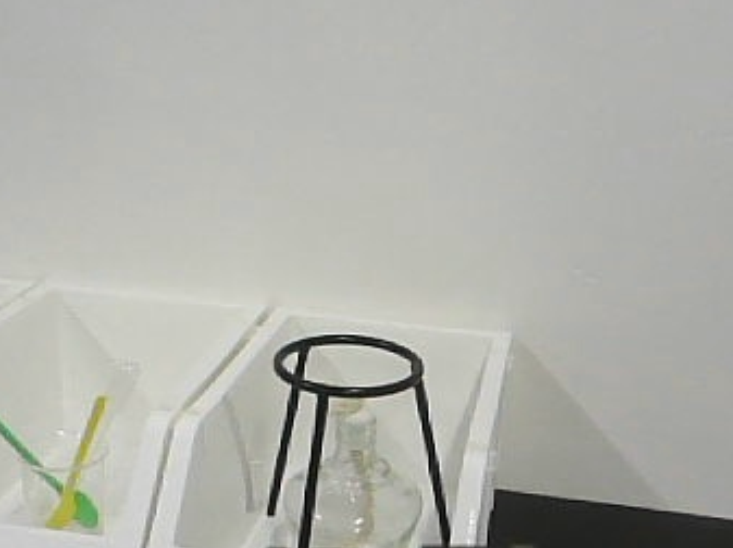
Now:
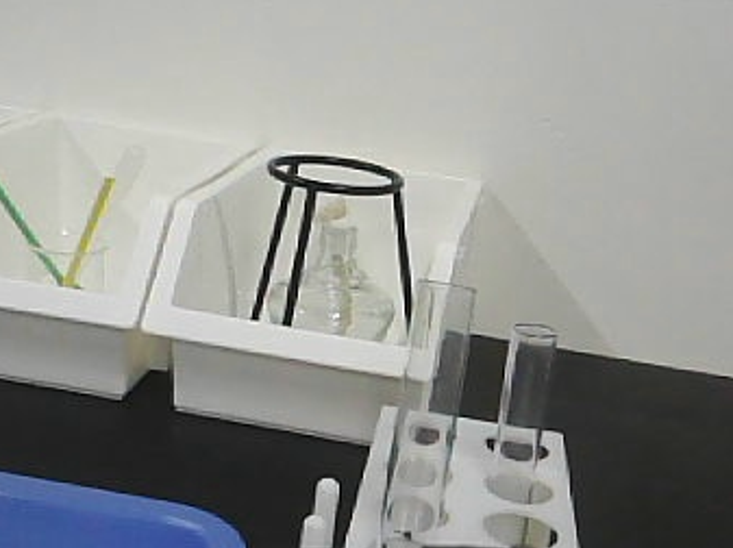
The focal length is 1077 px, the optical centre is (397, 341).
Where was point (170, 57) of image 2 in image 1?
[168, 221]
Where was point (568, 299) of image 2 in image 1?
[612, 450]
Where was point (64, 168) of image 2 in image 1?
[63, 343]
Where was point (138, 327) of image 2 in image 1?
out of view
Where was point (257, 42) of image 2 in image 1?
[259, 201]
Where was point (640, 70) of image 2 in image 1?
[675, 211]
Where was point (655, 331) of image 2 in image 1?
[710, 481]
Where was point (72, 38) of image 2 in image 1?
[63, 206]
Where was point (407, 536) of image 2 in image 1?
out of view
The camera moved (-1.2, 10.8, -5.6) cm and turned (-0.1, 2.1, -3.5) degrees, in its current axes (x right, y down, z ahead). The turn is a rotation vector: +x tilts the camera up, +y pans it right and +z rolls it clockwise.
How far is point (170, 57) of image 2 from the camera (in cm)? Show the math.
Same point in image 1: (168, 221)
Lens distortion: small
Corrected for the turn = (168, 221) rotated by (0.1, -2.1, 3.5) degrees = (134, 203)
Parallax in y = 203 - 57 = 146 px
Pixels from centre = 203 - 341 = -138 px
Depth = (focal length * move down - pixels from centre * move ahead) / parallax = (1077 * 10.8 - (-138) * (-5.6)) / 146 = (11631.6 - 772.8) / 146 = 10858.8 / 146 = 74.4 cm
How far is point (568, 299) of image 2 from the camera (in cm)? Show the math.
Same point in image 1: (612, 450)
Lens distortion: small
Corrected for the turn = (612, 450) rotated by (0.1, -2.1, 3.5) degrees = (564, 459)
Parallax in y = 459 - 299 = 160 px
Pixels from centre = 459 - 341 = 118 px
Depth = (focal length * move down - pixels from centre * move ahead) / parallax = (1077 * 10.8 - 118 * (-5.6)) / 160 = (11631.6 - (-660.8)) / 160 = 12292.4 / 160 = 76.8 cm
